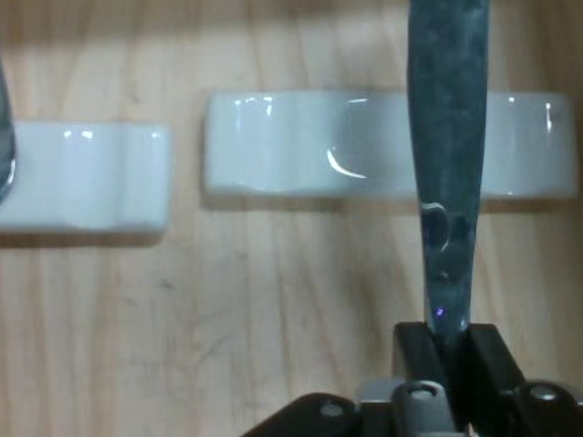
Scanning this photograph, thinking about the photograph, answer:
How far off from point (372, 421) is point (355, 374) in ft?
0.381

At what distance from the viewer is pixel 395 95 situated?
26.3 cm

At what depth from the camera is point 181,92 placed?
0.272 metres

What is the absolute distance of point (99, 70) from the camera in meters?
0.273

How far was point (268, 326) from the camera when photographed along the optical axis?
0.256 metres

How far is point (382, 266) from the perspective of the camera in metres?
0.260

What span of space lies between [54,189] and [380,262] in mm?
102

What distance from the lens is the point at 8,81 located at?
0.271 metres

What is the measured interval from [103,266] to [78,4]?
0.291ft

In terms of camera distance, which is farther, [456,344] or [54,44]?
[54,44]

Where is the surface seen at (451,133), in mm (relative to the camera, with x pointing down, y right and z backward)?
(-18, 34, -175)

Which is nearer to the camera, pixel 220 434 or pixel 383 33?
pixel 220 434

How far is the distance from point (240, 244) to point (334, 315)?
0.037m

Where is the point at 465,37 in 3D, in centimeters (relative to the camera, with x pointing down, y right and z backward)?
(-3.8, 3.6, -17.3)

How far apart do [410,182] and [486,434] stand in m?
0.118

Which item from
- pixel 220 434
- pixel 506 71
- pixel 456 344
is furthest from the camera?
pixel 506 71

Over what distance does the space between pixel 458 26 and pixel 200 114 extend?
117 mm

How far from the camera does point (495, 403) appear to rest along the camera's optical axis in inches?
5.67

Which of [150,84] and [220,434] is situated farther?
[150,84]

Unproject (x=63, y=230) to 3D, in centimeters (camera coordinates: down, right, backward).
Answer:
(0.4, -6.8, -25.2)

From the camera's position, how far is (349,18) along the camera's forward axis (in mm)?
277

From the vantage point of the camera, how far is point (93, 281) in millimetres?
258

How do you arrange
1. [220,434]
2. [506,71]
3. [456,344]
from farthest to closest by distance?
[506,71]
[220,434]
[456,344]
